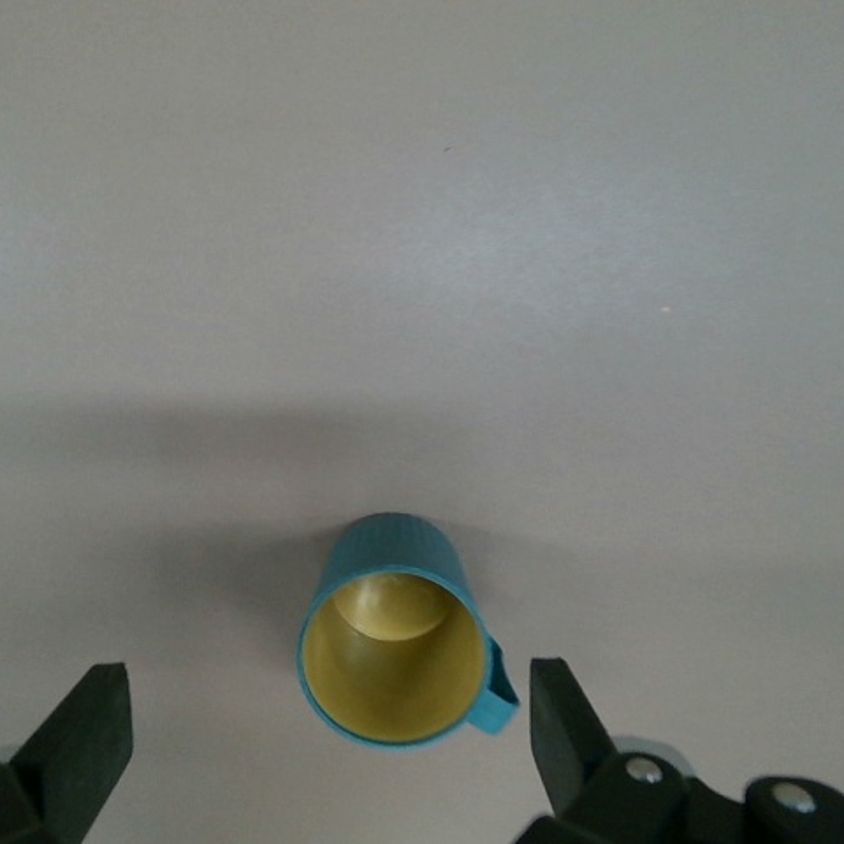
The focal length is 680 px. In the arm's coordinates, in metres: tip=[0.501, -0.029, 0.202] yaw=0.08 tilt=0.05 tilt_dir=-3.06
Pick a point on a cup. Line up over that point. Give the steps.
Cup: at (400, 663)
Where the gripper would land: (372, 491)
Gap right in the picture ≈ 0.014 m
Gap up in the picture ≈ -0.084 m
Picture right, in the arm's axes = (cos(yaw), sin(yaw)) = (cos(0.08), sin(0.08)) = (0.997, 0.080)
Picture up, in the arm's axes = (-sin(yaw), cos(yaw)) = (-0.080, 0.997)
Move = gap right × picture right + gap up × picture up = 0.014 × (0.997, 0.080) + (-0.084) × (-0.080, 0.997) = (0.021, -0.083) m
New position = tip + move = (0.501, -0.029) + (0.021, -0.083) = (0.522, -0.112) m
Length of the move = √(0.021² + (-0.083)²) = 0.086 m
Lined up to begin with (within 0.02 m)? 0.086 ≥ 0.02, so no
